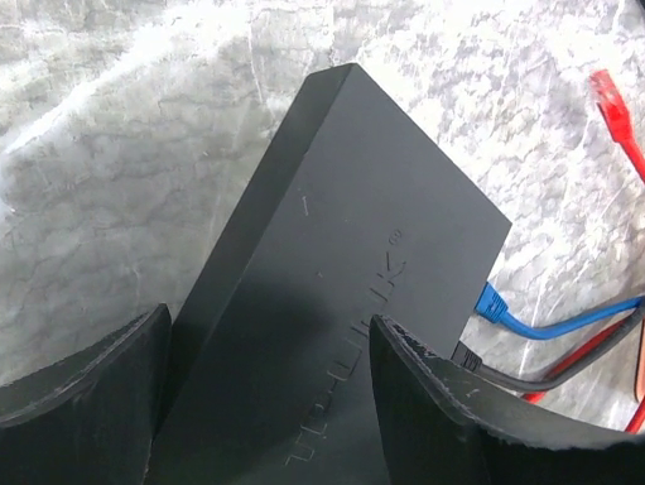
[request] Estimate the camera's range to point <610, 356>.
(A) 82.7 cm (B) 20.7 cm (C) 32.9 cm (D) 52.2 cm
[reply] (C) 32.9 cm
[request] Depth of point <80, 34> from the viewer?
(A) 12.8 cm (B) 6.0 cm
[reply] (A) 12.8 cm
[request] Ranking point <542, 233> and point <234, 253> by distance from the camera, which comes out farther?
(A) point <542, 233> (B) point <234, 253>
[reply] (A) point <542, 233>
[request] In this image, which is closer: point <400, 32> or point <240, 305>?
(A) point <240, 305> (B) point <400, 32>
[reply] (A) point <240, 305>
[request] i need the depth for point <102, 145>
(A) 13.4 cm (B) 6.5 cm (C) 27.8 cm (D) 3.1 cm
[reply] (A) 13.4 cm
